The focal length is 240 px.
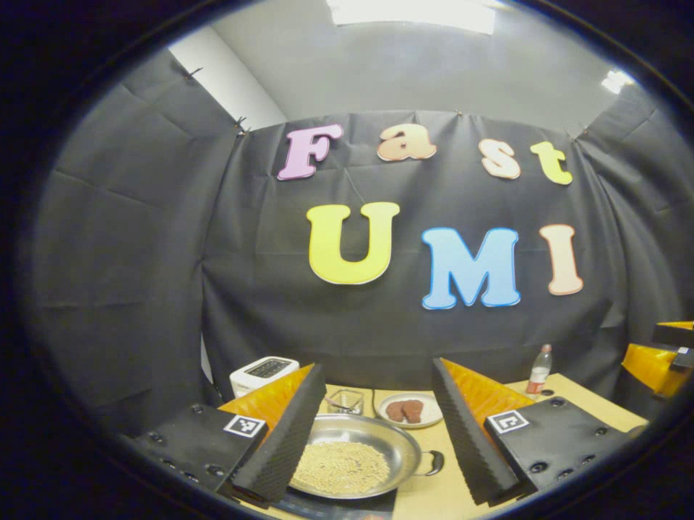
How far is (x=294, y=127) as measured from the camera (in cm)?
103.5

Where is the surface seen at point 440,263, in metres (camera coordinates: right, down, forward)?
(0.317, 0.015, 0.739)

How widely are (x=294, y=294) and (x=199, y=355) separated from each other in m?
0.55

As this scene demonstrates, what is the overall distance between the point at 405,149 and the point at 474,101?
6.235 ft

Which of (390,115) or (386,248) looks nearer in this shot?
(386,248)

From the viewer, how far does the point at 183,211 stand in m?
0.80

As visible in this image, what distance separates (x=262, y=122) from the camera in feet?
6.31

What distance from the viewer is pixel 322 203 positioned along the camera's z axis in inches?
34.70

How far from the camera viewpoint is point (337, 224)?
2.789ft

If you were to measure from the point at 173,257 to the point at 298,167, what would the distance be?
2.295ft

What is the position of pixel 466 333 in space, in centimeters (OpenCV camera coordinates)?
(39.4, 28.0, 66.0)

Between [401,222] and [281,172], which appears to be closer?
[401,222]

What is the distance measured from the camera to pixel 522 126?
746 millimetres

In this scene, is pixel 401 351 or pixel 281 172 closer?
pixel 401 351

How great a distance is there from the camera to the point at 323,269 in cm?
83.1

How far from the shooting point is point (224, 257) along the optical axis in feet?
3.04

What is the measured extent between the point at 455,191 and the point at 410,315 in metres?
0.55
